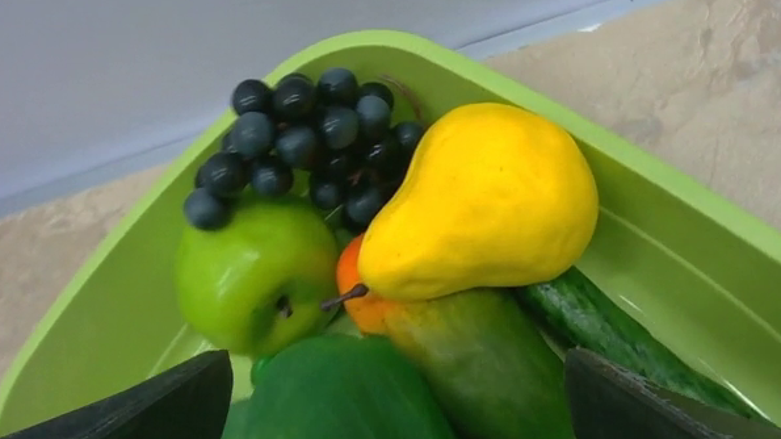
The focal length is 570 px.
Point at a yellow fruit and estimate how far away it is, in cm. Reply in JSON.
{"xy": [487, 220], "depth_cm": 18.7}
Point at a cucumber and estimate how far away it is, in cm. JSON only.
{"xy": [567, 305], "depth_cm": 22.7}
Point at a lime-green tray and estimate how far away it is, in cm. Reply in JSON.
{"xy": [769, 321], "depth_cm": 20.2}
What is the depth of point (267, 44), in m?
0.33
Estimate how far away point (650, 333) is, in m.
0.22
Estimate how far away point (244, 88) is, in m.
0.23
